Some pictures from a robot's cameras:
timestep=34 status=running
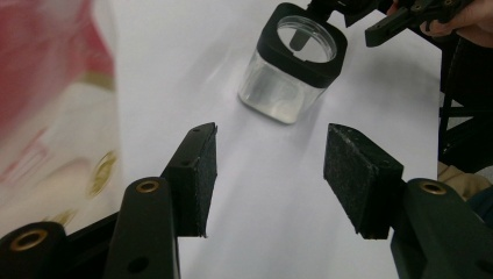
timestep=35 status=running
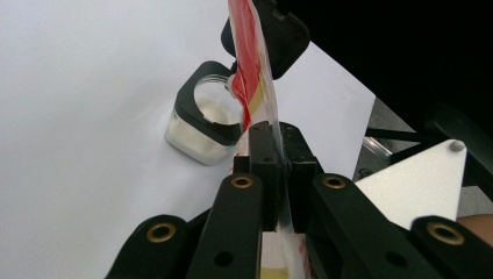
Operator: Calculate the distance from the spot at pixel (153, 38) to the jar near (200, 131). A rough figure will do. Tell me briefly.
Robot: I'd say 18cm.
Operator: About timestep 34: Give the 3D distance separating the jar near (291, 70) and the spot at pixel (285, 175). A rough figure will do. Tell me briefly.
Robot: I get 10cm.
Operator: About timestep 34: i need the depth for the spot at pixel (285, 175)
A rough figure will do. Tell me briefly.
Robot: Approximately 24cm.
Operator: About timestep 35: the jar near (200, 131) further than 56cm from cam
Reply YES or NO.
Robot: NO
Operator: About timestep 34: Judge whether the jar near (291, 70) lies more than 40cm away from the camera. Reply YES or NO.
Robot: NO
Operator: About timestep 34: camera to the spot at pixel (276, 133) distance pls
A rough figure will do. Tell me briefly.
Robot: 26cm, roughly.
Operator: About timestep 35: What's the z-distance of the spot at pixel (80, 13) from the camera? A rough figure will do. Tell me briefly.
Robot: Around 31cm.
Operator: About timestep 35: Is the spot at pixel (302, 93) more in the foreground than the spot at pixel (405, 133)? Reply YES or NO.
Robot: YES
